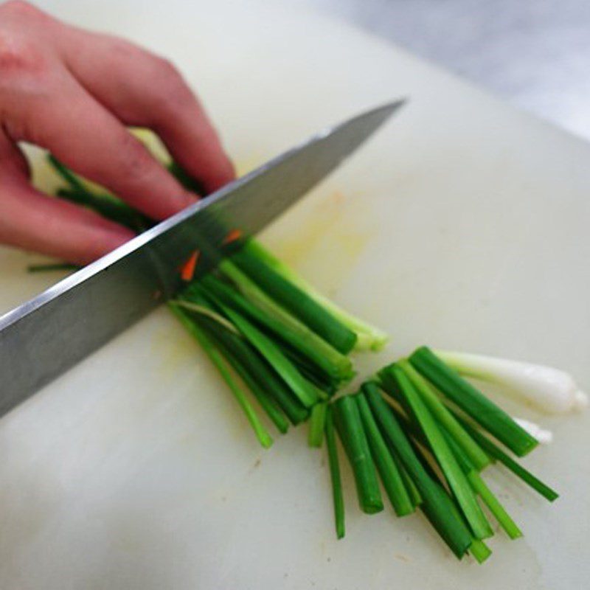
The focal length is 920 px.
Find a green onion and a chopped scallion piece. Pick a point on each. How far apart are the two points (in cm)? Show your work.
Green onion: at (443, 456), depth ≈ 29.2 cm
Chopped scallion piece: at (334, 475), depth ≈ 29.6 cm
Difference across the image ≈ 3.5 cm
Depth difference = 29.6 - 29.2 = 0.4 cm
Straight-line distance = sqrt(difference across the image^2 + depth difference^2) = sqrt(3.5^2 + 0.4^2) = 3.5 cm
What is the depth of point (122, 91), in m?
0.328
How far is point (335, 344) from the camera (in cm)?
31.5
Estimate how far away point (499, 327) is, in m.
0.336
